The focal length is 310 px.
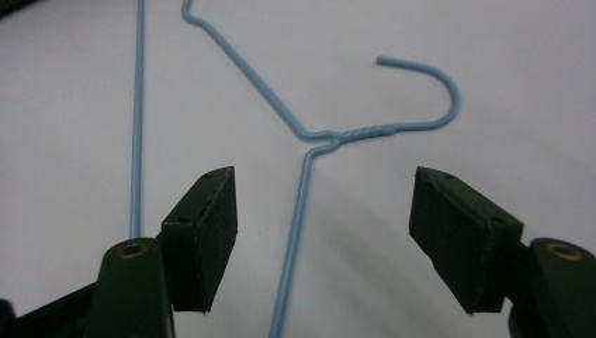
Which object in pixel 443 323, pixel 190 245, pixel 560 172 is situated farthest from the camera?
pixel 560 172

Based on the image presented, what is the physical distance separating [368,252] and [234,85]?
0.435 feet

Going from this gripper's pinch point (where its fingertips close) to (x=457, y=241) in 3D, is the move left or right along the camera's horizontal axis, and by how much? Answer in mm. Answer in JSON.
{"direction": "right", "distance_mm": 32}

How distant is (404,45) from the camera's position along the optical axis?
0.689 feet

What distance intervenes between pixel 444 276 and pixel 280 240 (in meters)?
0.086

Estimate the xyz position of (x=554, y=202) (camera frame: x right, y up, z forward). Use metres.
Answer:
(0.132, -0.017, 0.155)

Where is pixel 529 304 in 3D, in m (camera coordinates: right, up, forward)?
(0.048, -0.028, 0.062)

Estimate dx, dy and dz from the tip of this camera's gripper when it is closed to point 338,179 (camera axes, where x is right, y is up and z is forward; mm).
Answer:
(13, 1, 54)

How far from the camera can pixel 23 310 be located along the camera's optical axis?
0.143 meters

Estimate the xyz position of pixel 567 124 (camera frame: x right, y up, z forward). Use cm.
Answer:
(15.6, 2.5, 17.6)

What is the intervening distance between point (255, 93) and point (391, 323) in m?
0.148

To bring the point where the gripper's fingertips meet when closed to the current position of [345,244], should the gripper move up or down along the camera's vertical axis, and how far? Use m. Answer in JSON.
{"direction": "down", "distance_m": 0.031}

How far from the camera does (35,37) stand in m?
0.230

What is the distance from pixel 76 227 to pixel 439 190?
0.576 feet

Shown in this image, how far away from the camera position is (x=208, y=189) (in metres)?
0.082

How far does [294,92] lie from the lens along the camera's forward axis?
195mm

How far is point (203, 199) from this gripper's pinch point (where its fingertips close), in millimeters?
48

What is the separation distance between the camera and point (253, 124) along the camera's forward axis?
0.185 metres

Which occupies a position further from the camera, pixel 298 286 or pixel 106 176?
pixel 106 176

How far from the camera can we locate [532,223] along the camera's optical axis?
15.1 centimetres

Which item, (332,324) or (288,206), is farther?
(288,206)

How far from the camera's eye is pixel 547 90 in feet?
0.615

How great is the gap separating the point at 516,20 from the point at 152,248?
0.270 metres

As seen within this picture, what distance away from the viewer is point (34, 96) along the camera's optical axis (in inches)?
7.99

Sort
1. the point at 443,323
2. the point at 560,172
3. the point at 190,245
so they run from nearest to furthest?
the point at 190,245 → the point at 443,323 → the point at 560,172

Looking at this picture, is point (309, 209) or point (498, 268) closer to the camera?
point (498, 268)

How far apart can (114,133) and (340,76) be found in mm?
146
